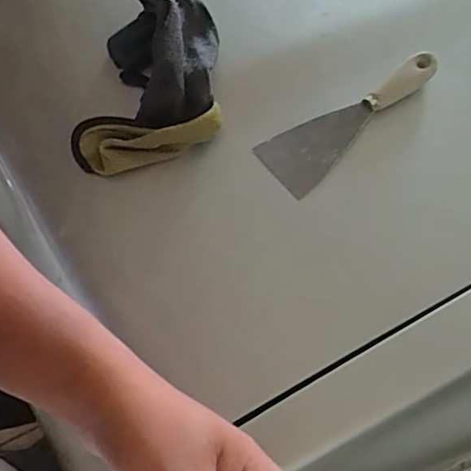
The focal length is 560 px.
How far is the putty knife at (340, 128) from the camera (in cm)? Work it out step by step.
Edges: (283, 186), (428, 52)
Real size across the line of sight ~ 19.4 cm
Apparent size = sqrt((428 - 283)**2 + (186 - 52)**2) = 197 px
Distance = focal length * real size / apparent size = 560 * 19.4 / 197 = 55.1 cm
